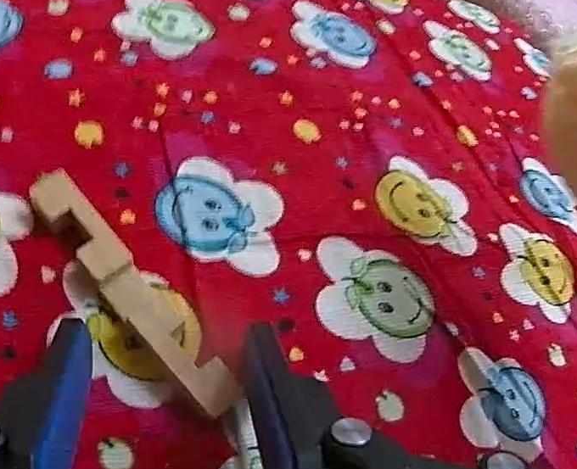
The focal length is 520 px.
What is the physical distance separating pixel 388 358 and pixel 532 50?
0.748 ft

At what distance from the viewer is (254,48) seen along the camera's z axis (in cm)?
19.2

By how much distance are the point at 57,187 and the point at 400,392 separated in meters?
0.109

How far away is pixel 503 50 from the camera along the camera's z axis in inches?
10.23

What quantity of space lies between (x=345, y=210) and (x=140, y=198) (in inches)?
2.51

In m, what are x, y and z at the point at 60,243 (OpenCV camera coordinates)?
(-0.059, 0.003, 0.128)

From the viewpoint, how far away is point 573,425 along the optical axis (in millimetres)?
152

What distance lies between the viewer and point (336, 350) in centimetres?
14.0

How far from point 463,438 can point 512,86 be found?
17.7 centimetres

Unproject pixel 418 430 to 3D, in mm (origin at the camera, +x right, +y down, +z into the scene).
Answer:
(38, 54, 136)

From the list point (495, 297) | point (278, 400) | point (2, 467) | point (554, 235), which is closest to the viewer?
point (2, 467)

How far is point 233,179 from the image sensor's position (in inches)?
6.17

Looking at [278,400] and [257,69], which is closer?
[278,400]

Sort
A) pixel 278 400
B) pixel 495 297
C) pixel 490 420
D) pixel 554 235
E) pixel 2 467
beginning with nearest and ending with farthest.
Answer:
1. pixel 2 467
2. pixel 278 400
3. pixel 490 420
4. pixel 495 297
5. pixel 554 235

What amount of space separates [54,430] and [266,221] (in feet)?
0.298

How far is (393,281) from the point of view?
0.516ft

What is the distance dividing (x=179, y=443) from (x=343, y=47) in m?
0.165

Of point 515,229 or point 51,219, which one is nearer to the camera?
point 51,219

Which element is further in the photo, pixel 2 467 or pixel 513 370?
pixel 513 370

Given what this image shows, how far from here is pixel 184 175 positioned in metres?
0.152

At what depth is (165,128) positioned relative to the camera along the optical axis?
0.518 feet

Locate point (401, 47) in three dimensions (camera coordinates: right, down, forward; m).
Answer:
(0.054, -0.083, 0.223)

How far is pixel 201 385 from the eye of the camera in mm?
117
